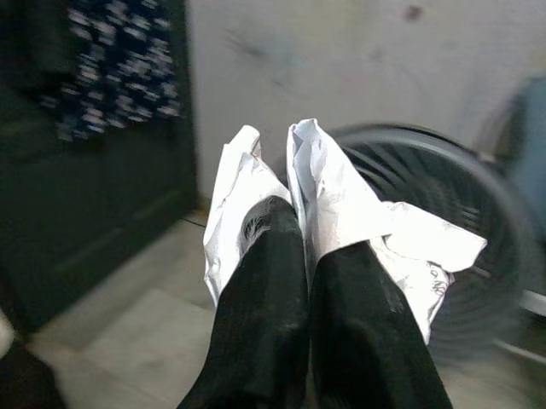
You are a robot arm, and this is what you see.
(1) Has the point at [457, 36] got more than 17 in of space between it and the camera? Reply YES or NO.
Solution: YES
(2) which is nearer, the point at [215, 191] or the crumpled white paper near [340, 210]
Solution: crumpled white paper near [340, 210]
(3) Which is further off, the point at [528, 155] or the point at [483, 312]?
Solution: point at [528, 155]
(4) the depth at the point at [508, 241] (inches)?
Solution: 11.5
